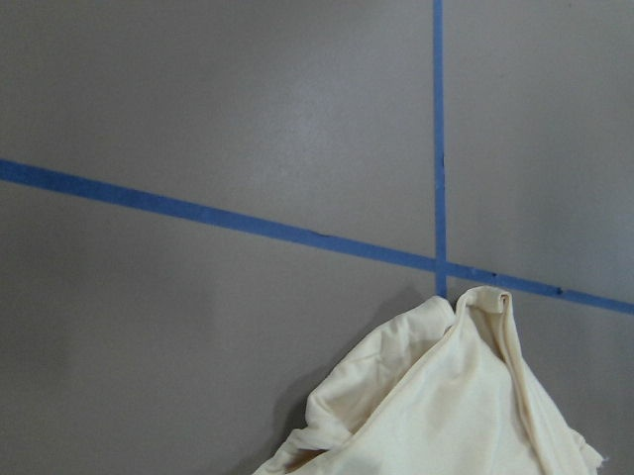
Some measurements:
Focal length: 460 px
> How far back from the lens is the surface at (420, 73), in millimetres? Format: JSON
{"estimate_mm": 352}
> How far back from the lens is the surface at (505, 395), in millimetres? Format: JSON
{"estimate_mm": 309}
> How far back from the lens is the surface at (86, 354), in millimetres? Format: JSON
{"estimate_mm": 207}
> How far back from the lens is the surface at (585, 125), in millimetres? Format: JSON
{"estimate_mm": 448}
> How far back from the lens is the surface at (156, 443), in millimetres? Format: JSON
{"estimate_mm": 213}
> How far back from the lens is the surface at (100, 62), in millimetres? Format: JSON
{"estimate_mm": 238}
